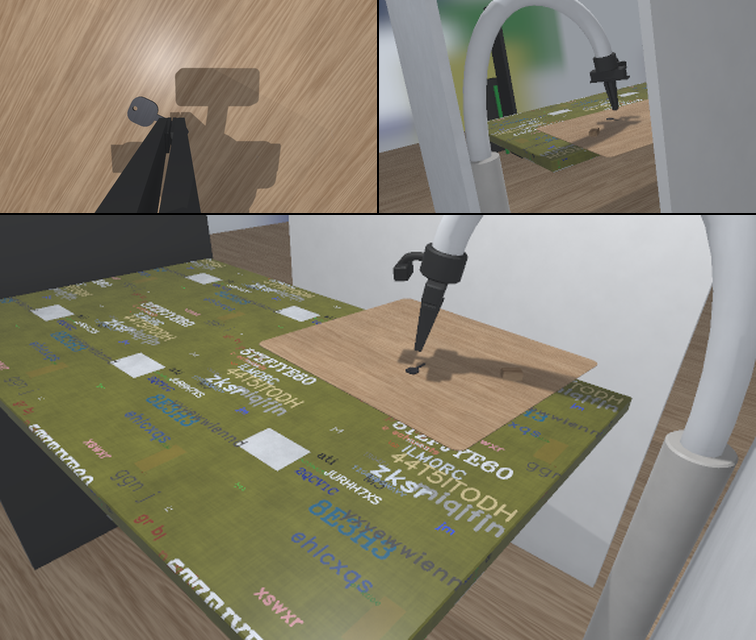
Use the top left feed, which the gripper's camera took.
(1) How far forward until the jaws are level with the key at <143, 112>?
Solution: Around 2.9cm.
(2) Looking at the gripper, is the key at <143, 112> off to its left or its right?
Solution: Left.
